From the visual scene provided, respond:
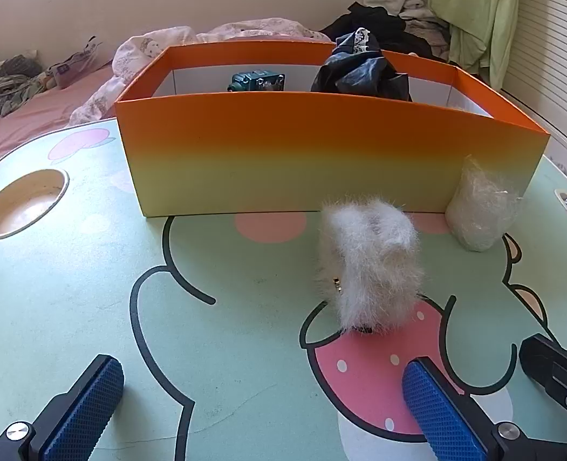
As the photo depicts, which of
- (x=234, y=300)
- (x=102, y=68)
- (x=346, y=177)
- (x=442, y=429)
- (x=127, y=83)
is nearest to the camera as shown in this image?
(x=442, y=429)

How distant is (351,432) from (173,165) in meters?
0.135

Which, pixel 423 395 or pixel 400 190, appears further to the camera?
pixel 400 190

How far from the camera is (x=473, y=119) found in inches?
5.48

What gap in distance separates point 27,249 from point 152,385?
120mm

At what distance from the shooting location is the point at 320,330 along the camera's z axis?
12.7 centimetres

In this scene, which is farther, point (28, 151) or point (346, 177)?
point (28, 151)

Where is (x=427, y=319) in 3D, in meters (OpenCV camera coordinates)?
(0.064, 0.038, 0.133)

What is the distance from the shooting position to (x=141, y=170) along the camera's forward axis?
0.148m

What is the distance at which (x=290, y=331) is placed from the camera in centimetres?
12.6

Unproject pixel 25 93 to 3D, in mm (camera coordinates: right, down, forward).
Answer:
(-924, -542, 872)

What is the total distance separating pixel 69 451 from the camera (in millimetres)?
58

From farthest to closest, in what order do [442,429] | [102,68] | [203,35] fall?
[102,68], [203,35], [442,429]

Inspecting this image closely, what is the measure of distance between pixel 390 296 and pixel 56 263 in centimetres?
15.9

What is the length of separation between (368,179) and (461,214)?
5.6 centimetres

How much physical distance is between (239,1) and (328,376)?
1.331 meters

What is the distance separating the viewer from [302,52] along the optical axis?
0.228m

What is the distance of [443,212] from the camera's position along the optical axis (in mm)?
186

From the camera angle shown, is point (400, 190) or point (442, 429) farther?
point (400, 190)

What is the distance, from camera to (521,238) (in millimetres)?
181

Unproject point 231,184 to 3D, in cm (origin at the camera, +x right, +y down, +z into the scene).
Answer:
(-2.5, -2.2, 16.0)

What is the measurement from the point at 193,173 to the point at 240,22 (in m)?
0.817

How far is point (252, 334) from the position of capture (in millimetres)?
124
